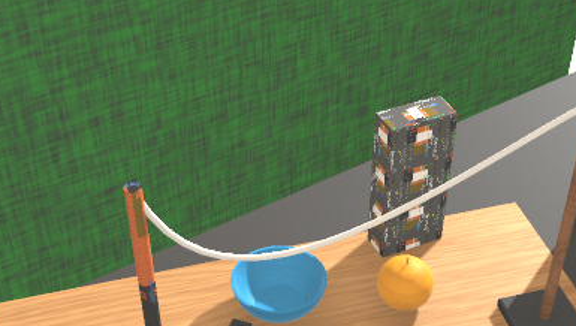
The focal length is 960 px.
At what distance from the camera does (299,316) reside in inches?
39.50

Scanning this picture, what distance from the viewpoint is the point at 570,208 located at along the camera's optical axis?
3.002 ft

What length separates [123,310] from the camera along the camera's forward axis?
104.9 cm

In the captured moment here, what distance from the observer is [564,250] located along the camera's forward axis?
3.112ft

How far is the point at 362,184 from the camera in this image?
1.22 m

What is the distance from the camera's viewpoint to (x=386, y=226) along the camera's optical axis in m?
1.08

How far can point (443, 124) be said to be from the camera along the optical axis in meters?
1.03

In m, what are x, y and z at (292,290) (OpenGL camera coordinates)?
(0.005, -0.142, -1.064)

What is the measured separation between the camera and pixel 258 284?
1065 mm

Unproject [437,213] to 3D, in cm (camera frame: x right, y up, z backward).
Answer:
(17.3, -5.8, -110.6)

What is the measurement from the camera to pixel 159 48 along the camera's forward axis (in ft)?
4.15
